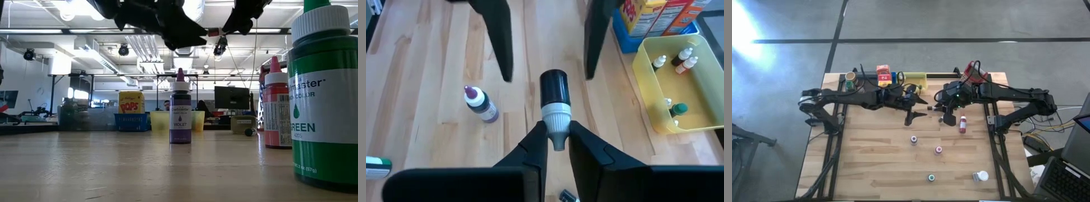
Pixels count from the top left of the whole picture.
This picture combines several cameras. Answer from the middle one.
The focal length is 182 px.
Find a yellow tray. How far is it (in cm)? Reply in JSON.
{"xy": [670, 78], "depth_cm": 38.8}
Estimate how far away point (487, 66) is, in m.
0.405
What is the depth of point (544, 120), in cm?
10.5
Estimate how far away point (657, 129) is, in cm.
33.6
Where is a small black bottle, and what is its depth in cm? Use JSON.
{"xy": [554, 89], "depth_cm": 11.0}
